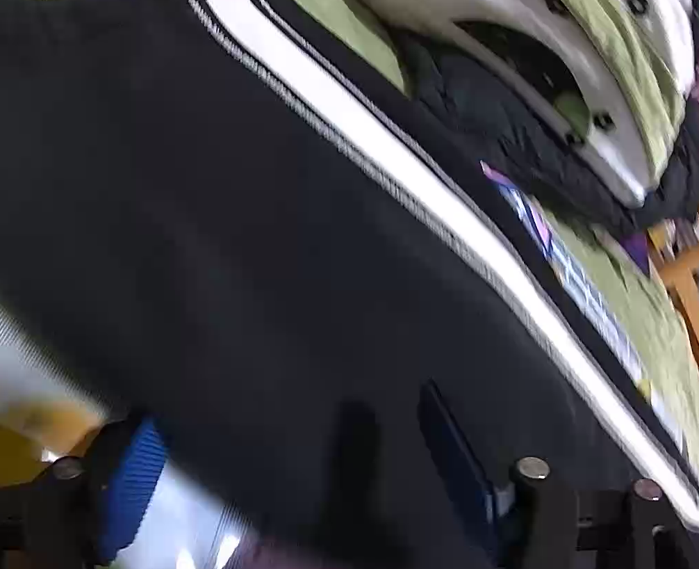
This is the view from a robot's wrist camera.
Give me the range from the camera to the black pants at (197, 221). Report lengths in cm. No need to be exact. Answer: ~13cm
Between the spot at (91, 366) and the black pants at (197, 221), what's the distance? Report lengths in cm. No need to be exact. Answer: ~6cm
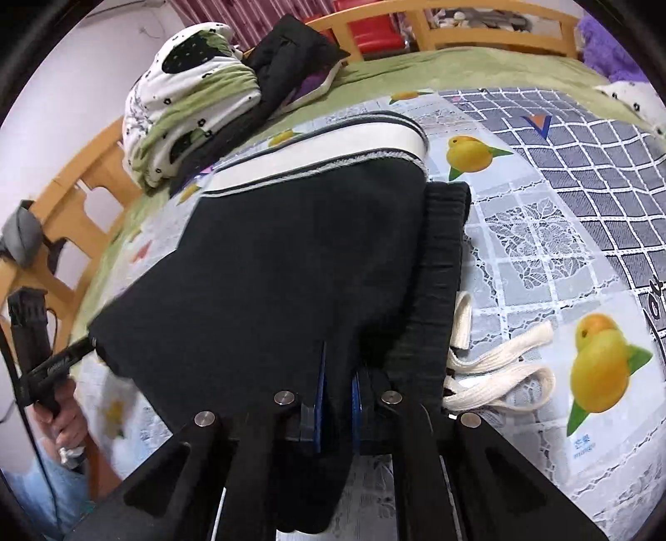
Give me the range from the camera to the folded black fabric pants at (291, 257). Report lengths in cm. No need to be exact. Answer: ~15cm
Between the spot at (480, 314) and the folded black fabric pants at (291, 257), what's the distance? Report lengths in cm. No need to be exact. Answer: ~12cm
